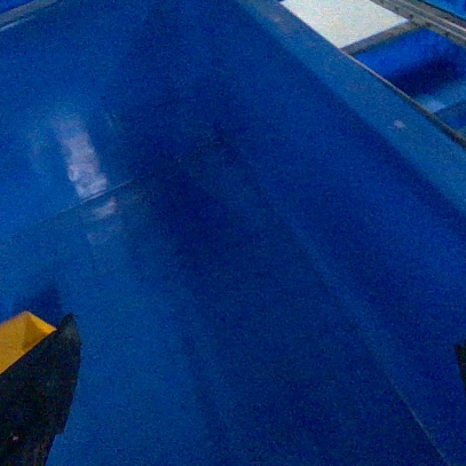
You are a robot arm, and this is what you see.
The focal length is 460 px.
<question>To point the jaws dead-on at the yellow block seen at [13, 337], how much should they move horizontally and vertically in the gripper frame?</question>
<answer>It's 15.4cm to the left and 14.7cm down in the gripper's frame.</answer>
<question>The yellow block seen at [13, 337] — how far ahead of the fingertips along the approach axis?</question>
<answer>Something like 16.6cm.</answer>
